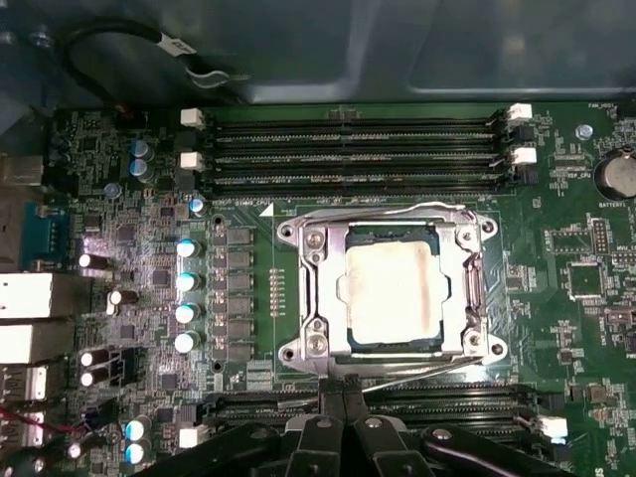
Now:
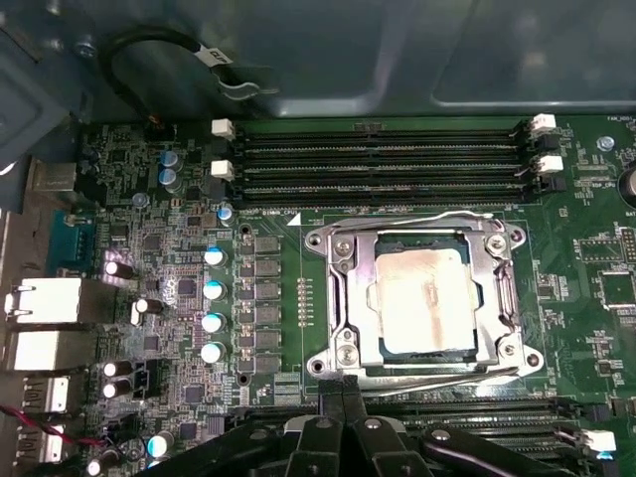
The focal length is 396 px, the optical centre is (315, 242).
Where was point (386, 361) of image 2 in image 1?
[353, 350]
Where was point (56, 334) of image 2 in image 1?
[30, 328]
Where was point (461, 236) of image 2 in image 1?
[432, 227]
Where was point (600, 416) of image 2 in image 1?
[555, 405]
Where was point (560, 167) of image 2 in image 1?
[534, 159]
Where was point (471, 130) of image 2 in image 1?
[448, 118]
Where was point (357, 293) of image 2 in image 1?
[327, 285]
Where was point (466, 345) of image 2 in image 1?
[432, 335]
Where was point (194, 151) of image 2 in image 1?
[166, 139]
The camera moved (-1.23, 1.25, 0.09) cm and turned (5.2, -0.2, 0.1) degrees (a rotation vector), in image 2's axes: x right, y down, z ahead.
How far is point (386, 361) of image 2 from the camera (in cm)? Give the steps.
Match in image 1: (353, 350)
Lens distortion: small
With the camera's turn undone = (353, 350) rotated by (-5.2, 0.2, -0.1) degrees = (356, 390)
Disparity in x = 356 - 386 = -30 px
Pixels from centre = 356 - 315 = 41 px
Depth = (focal length · move right - pixels from centre · move ahead) / disparity = (396 · (-1.23) - 41 · 0.09) / (-30) = (-487.08 - 3.69) / (-30) = -490.77 / (-30) = 16.4 cm
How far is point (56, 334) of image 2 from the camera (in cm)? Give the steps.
Match in image 1: (30, 328)
Lens distortion: small
With the camera's turn undone = (30, 328) rotated by (-5.2, 0.2, -0.1) degrees = (25, 367)
Disparity in y = 367 - 334 = 33 px
Pixels from centre = 367 - 242 = 125 px
Depth = (focal length · move down - pixels from centre · move ahead) / disparity = (396 · 1.25 - 125 · 0.09) / 33 = (495 - 11.25) / 33 = 483.75 / 33 = 14.7 cm
